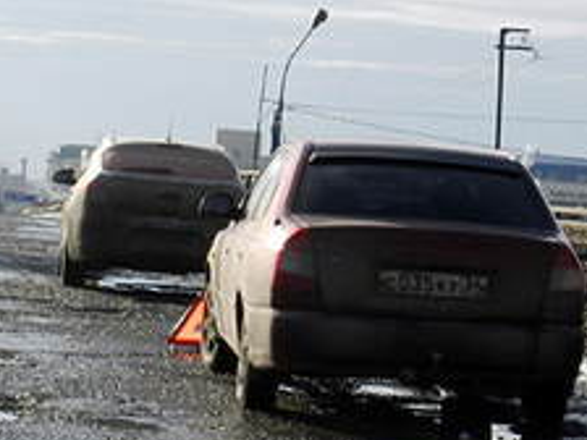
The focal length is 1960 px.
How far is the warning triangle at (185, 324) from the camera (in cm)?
1344.5
